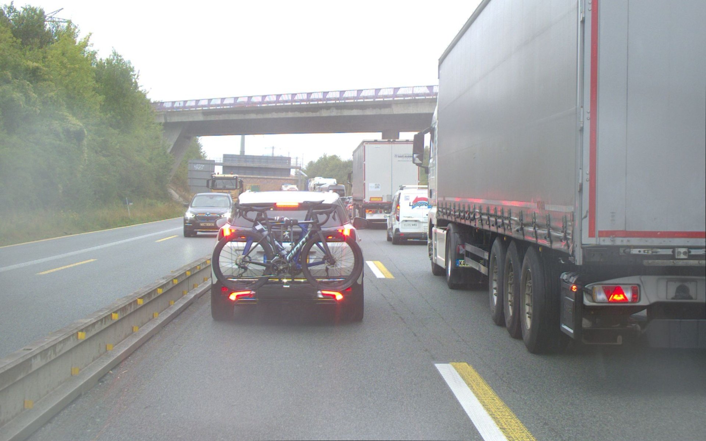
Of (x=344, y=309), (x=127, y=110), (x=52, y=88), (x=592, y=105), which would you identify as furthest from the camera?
(x=127, y=110)

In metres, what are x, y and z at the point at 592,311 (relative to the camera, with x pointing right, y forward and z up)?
(1.78, 9.25, -0.70)

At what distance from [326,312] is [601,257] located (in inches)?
205

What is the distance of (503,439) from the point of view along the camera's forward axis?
26.0ft

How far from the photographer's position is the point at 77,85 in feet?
243

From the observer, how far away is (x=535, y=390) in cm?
977

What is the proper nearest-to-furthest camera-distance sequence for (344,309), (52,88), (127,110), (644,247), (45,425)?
(45,425) < (644,247) < (344,309) < (52,88) < (127,110)

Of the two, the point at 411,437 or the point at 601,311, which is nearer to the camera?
the point at 411,437

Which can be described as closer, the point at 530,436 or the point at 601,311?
the point at 530,436

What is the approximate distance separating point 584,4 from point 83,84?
67.2 m

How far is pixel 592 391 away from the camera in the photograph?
9238 millimetres

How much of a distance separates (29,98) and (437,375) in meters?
48.7

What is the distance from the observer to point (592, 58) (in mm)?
9069

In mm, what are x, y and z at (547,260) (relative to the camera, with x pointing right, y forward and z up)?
(1440, 9219, -324)

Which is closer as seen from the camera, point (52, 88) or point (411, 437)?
point (411, 437)

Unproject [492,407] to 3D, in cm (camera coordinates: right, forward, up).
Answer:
(103, 914, -138)

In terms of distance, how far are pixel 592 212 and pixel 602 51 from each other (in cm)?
116

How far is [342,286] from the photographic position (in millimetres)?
13782

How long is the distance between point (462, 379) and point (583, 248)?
1.89 m

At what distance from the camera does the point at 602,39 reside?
9051 mm

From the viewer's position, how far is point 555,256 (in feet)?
30.3

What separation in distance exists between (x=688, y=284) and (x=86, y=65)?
220 feet

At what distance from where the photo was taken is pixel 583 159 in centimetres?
921
